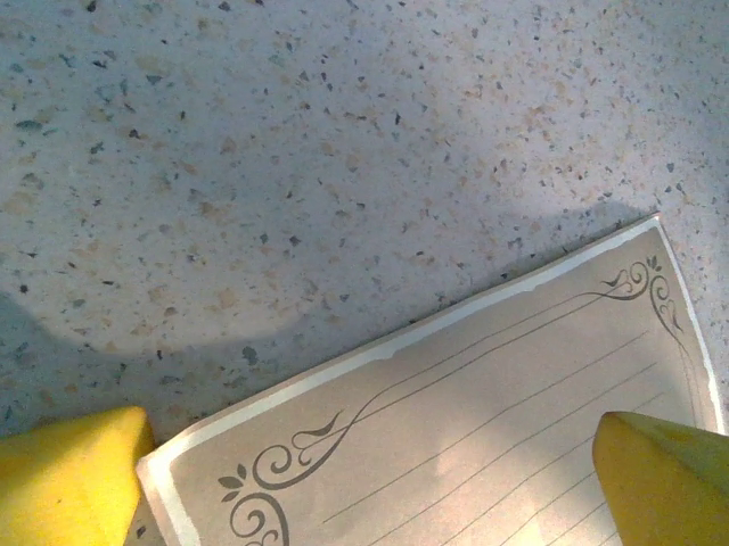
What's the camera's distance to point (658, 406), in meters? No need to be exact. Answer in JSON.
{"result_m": 0.16}
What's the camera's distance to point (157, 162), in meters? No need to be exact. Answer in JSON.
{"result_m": 0.10}
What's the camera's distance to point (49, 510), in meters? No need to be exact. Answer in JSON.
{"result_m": 0.07}
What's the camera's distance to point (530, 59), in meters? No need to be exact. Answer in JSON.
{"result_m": 0.14}
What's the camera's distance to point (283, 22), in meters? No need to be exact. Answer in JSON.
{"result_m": 0.11}
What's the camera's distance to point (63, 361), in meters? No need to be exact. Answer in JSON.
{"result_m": 0.09}
